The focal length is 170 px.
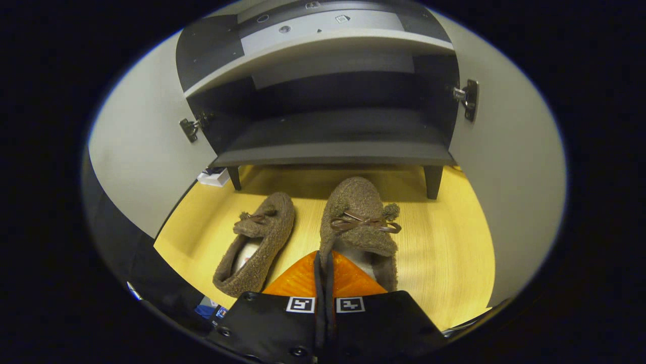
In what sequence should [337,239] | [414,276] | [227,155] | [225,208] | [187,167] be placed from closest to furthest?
[337,239] → [414,276] → [187,167] → [227,155] → [225,208]

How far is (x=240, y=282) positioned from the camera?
14.8cm

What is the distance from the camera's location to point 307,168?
1.297 ft

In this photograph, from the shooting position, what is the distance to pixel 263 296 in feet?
0.21

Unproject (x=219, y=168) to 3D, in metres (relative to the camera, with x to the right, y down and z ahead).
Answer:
(-0.320, -0.059, 0.414)

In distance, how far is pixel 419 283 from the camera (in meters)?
0.16

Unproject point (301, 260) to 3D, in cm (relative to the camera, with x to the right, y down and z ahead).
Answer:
(-2.0, 7.3, 12.4)

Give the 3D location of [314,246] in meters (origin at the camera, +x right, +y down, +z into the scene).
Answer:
(-0.015, 0.110, 0.239)

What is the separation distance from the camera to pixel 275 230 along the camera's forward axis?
21.4 centimetres

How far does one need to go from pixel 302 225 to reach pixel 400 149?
0.21 meters

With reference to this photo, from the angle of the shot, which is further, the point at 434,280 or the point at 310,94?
the point at 310,94

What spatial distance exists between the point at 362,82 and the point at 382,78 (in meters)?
0.06

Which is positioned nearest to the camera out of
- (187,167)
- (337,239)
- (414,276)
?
(337,239)

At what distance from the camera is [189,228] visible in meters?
0.31

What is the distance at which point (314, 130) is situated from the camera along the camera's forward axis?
288mm

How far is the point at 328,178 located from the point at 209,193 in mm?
366

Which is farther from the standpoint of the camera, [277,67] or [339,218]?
[277,67]

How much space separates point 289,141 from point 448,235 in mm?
344

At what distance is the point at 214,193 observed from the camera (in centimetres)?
39.4

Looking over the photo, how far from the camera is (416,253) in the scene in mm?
202

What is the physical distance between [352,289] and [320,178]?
29.7 centimetres

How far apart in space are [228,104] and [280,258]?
40.4cm

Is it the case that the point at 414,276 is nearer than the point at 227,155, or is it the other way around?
the point at 414,276
